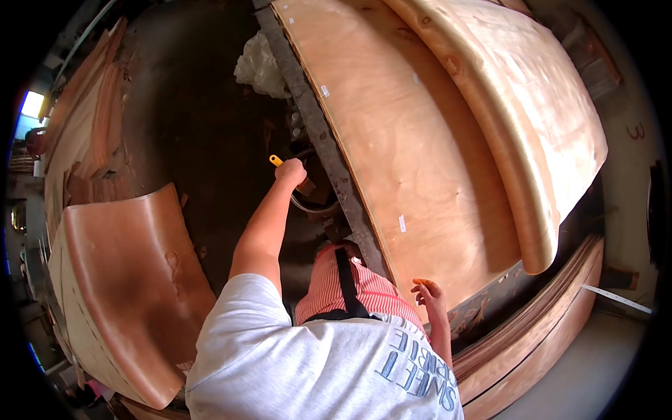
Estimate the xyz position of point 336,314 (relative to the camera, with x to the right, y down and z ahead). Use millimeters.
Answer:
(0, 185, 372)

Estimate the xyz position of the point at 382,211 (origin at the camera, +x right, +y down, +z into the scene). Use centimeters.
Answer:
(11.8, -1.1, 54.6)

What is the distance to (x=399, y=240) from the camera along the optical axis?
550mm

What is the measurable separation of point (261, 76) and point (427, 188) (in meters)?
1.12

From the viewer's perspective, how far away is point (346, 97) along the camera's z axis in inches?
20.54

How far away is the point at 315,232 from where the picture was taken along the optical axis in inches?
49.61

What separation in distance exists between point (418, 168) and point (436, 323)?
0.40 meters

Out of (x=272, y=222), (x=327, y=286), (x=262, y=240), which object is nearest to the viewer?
(x=262, y=240)

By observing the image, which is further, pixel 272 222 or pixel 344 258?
pixel 344 258

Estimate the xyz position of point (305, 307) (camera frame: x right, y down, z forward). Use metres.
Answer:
(-0.070, 0.213, 0.462)

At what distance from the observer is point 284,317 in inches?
8.98

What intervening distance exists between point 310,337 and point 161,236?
63.09 inches

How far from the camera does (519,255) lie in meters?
0.60

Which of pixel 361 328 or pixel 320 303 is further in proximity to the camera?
pixel 320 303

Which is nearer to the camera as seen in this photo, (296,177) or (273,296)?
(273,296)

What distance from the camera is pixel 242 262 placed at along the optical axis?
0.30m

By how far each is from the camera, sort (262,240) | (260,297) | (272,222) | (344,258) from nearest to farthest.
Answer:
(260,297) → (262,240) → (272,222) → (344,258)

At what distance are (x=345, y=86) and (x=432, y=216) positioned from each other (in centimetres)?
43.0

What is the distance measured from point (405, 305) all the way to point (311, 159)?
0.47 m

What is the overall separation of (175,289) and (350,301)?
58.76 inches

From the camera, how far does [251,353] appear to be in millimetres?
141

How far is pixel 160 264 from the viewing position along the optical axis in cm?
118.5

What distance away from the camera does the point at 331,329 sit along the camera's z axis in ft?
0.75
